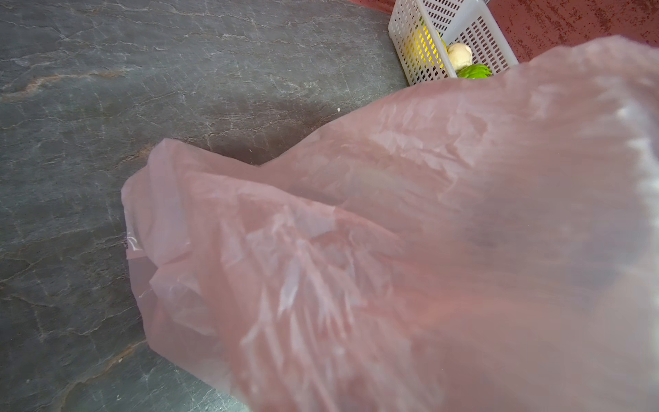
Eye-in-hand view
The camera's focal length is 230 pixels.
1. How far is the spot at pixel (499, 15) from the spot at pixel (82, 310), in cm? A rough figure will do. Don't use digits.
Ninety-five centimetres
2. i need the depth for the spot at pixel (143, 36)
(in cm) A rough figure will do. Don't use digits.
Twenty-nine centimetres
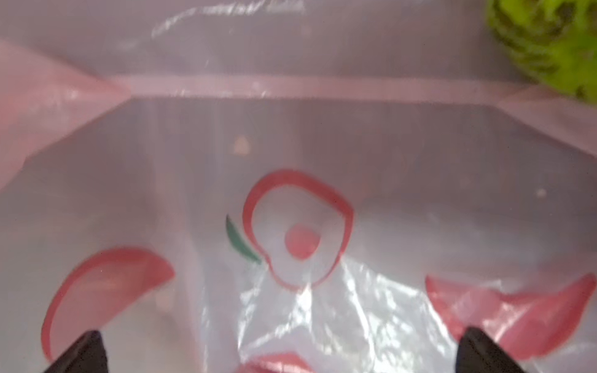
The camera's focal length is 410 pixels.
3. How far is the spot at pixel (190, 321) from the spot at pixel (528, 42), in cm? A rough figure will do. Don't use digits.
Eighteen centimetres
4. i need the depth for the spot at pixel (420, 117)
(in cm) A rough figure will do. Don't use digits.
Seventeen centimetres
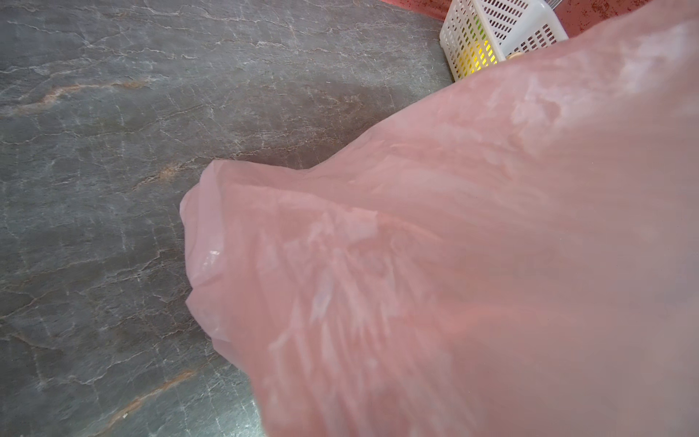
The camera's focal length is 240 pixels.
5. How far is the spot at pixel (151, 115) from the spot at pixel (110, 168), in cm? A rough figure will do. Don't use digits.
Six centimetres
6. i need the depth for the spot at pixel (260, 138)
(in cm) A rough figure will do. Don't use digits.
Twenty-nine centimetres
